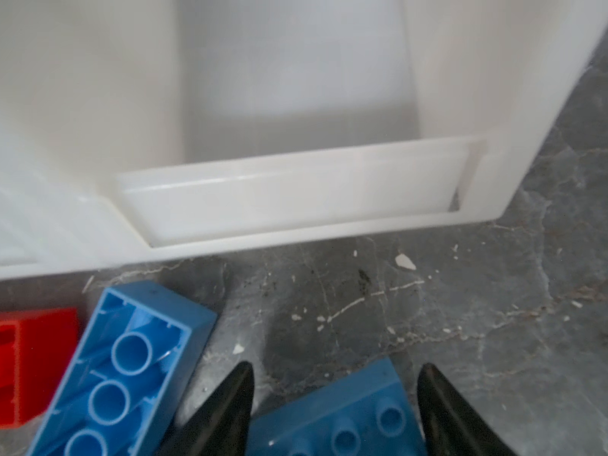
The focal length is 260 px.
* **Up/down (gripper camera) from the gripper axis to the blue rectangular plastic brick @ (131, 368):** up
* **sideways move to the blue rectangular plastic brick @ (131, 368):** left 67 mm
